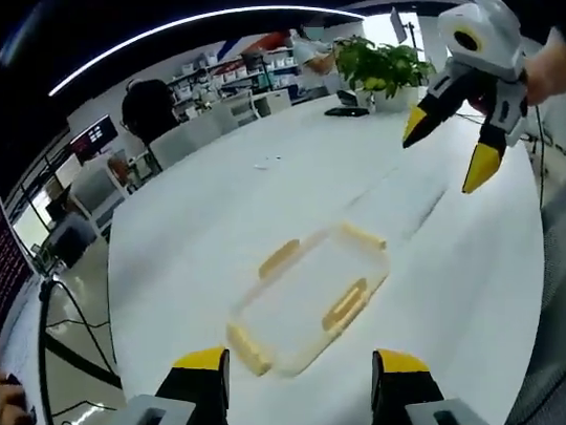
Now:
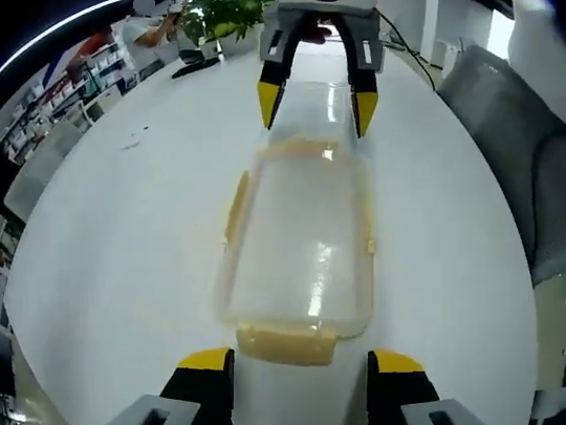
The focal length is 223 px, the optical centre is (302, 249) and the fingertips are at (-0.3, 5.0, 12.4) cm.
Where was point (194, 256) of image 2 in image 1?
[240, 275]
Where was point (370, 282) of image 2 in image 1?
[322, 349]
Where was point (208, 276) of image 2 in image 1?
[238, 292]
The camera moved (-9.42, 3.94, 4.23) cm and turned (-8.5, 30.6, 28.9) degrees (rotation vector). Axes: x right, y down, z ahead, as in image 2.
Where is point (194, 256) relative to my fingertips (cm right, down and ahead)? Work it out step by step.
In image 1: (240, 275)
Lens distortion: too large to triangulate
Depth ≈ 17.6 cm
Right of the camera ≈ -9.3 cm
Down from the camera ≈ 0.6 cm
Offset = (right, down, depth) - fingertips = (-9.3, 0.6, 17.6) - (-0.3, 5.0, 12.4) = (-9.0, -4.4, 5.2) cm
Is that point where the fingertips would close? no
